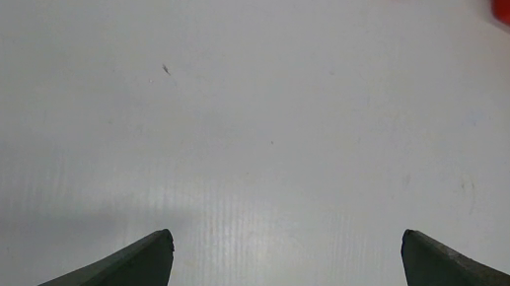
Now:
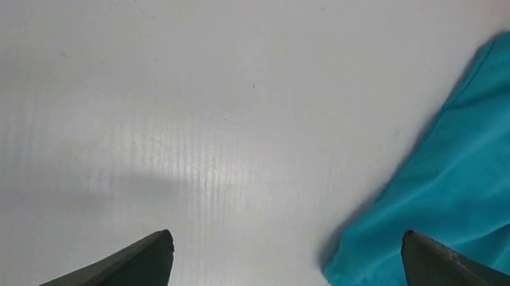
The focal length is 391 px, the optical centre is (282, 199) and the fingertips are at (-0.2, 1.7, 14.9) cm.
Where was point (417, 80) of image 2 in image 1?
[421, 132]
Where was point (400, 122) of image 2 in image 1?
[409, 171]
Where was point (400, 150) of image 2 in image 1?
[411, 197]
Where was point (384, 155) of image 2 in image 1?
[395, 202]
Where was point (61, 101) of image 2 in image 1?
[105, 160]
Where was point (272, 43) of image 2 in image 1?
[288, 105]
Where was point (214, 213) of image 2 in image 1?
[238, 259]
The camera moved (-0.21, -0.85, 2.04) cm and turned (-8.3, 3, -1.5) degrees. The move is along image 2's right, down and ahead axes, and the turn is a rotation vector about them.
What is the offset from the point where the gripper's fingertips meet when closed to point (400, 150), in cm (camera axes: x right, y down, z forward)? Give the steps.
Match in image 1: (411, 197)
Lens distortion: small
With the camera's turn undone = (411, 197) rotated by (8.3, -3, 1.5) degrees = (391, 144)
Parallax in x = 391 - 400 = -9 px, too small to triangulate
Depth ≈ 34.5 cm
Right of the camera = (x - centre x) × depth / focal length = (400 - 282) × 34.5 / 391 = 10.4 cm
Down from the camera = (y - centre y) × depth / focal length = (150 - 199) × 34.5 / 391 = -4.3 cm
Offset = (right, down, depth) - fingertips = (10.4, -4.3, 34.5) - (-0.2, 1.7, 14.9) = (10.6, -6.0, 19.6) cm
Would closing now pinch that exact spot? no
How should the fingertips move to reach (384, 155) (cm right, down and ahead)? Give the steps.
Match in image 1: (395, 202)
Lens distortion: small
With the camera's turn undone = (395, 202) rotated by (8.3, -3, 1.5) degrees = (375, 148)
Parallax in x = 375 - 384 = -9 px, too small to triangulate
Depth ≈ 33.6 cm
Right of the camera = (x - centre x) × depth / focal length = (384 - 282) × 33.6 / 391 = 8.8 cm
Down from the camera = (y - centre y) × depth / focal length = (155 - 199) × 33.6 / 391 = -3.8 cm
Offset = (right, down, depth) - fingertips = (8.8, -3.8, 33.6) - (-0.2, 1.7, 14.9) = (9.0, -5.5, 18.7) cm
Would closing now pinch that exact spot? no
